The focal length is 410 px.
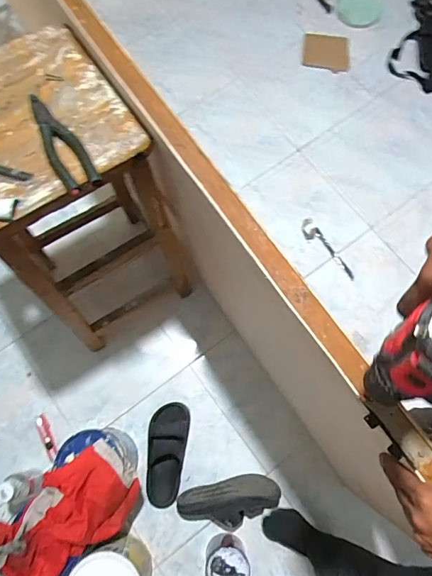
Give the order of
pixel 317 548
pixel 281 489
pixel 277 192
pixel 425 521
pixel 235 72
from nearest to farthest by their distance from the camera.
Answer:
pixel 425 521
pixel 317 548
pixel 281 489
pixel 277 192
pixel 235 72

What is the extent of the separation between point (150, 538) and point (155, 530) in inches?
0.95

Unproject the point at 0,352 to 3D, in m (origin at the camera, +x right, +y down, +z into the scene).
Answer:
(-0.678, 0.204, 1.286)

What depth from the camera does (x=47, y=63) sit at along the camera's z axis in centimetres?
68.3

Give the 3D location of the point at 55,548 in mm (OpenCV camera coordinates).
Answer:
(-374, 609, 951)

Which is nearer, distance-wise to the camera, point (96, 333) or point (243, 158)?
point (96, 333)

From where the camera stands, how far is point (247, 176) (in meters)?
1.48

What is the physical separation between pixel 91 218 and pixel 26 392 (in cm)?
57.5

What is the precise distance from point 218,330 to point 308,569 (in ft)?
2.37

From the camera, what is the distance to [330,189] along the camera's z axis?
1493 mm

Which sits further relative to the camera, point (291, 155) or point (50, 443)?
point (291, 155)

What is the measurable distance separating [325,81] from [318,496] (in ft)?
4.92

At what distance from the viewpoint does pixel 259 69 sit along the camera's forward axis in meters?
1.66

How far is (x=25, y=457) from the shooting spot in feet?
4.04

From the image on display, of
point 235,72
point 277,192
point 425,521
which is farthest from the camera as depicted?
point 235,72

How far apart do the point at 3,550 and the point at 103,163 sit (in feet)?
3.00

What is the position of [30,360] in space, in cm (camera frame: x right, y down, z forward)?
(-58.0, 22.8, 128.2)

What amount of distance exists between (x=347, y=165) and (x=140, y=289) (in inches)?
34.74

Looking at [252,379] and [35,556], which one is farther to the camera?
[252,379]

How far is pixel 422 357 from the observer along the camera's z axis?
26.9cm

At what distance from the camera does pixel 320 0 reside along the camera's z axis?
5.795ft

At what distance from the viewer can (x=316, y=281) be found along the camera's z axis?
1.40 metres

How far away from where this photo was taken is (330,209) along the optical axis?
57.96 inches
